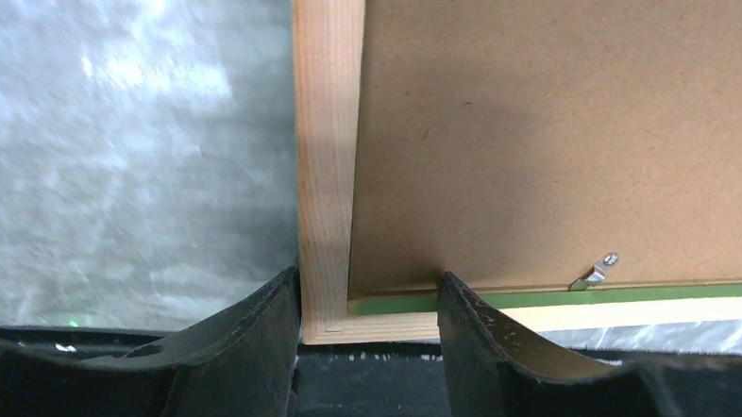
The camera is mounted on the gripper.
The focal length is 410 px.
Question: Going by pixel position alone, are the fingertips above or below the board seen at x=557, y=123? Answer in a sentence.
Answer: In the picture, the fingertips are below the board seen at x=557, y=123.

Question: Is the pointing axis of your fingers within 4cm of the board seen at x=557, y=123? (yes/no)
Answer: no

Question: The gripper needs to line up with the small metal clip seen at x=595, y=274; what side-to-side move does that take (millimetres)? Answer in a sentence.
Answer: I need to move sideways to line up with the small metal clip seen at x=595, y=274, and the move is 95mm to the right.

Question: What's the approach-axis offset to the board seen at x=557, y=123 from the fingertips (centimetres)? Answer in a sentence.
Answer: Measured along the approach axis, the fingertips are short of the board seen at x=557, y=123 by 3.0cm.

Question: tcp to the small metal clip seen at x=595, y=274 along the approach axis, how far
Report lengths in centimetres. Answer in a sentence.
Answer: The gripper's remaining advance to be level with the small metal clip seen at x=595, y=274 is 1.6cm.

